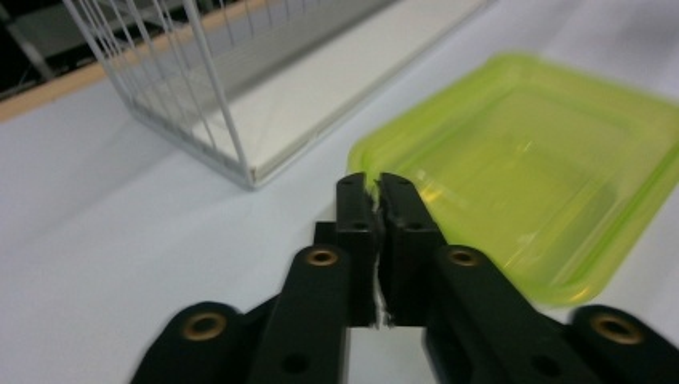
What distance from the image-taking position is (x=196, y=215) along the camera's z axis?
8.32 inches

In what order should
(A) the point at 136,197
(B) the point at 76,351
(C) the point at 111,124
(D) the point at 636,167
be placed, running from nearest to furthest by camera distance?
(B) the point at 76,351, (D) the point at 636,167, (A) the point at 136,197, (C) the point at 111,124

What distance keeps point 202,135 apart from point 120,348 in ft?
0.457

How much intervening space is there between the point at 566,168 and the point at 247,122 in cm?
20.1

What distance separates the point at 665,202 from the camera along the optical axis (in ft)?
0.632

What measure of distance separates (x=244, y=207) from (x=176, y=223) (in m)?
0.041

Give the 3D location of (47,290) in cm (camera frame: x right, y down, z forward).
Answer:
(-15.4, 5.2, 18.2)

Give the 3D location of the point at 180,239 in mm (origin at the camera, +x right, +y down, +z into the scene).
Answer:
(-92, 27, 199)

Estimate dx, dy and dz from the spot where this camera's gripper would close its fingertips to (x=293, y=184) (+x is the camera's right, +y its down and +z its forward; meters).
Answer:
(-0.039, -0.012, 0.110)

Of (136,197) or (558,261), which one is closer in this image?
(558,261)

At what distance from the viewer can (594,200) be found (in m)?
0.183

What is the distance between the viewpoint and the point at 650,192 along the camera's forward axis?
0.183 metres

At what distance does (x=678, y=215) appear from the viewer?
0.611 ft

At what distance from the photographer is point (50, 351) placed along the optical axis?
16.0 centimetres

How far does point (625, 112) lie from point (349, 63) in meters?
0.196

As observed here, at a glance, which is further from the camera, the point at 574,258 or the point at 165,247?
the point at 165,247

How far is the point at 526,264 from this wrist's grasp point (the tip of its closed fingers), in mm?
100

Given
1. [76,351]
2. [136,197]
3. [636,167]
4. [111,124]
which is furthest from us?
[111,124]

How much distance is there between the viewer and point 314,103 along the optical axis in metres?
0.260

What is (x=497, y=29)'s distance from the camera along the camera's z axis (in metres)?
0.354

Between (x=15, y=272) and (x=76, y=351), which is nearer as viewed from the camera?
(x=76, y=351)

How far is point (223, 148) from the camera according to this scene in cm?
23.0

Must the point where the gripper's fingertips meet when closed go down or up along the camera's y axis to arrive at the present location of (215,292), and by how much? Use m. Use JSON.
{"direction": "down", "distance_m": 0.043}

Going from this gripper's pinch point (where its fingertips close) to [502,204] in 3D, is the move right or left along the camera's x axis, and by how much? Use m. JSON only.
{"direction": "right", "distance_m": 0.072}

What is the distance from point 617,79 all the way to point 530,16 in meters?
0.135

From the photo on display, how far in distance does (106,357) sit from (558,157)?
24.5 cm

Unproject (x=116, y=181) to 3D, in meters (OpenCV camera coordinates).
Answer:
(-0.153, -0.007, 0.236)
